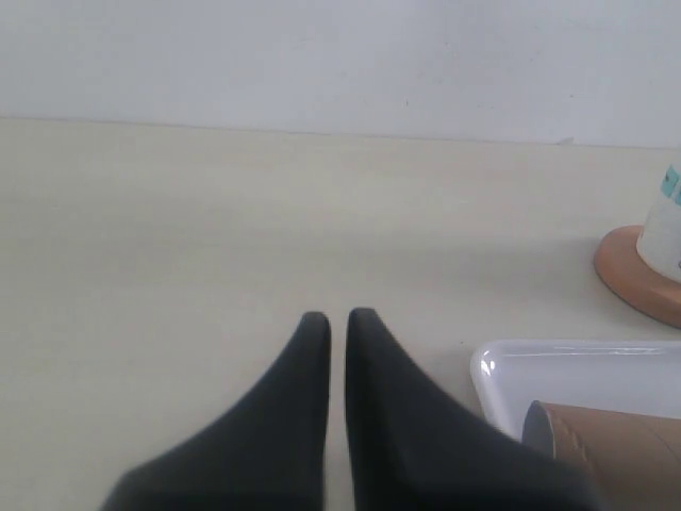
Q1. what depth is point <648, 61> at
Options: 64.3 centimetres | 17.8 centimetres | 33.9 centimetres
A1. 64.3 centimetres

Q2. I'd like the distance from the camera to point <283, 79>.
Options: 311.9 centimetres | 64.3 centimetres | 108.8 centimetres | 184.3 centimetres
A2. 64.3 centimetres

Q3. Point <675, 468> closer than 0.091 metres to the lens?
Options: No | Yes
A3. No

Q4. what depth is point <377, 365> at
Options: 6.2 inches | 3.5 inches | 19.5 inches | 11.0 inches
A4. 3.5 inches

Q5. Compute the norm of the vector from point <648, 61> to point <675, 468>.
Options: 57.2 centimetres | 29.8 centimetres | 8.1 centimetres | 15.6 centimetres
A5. 57.2 centimetres

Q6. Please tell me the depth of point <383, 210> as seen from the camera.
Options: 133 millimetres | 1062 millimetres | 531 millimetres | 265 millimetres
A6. 531 millimetres

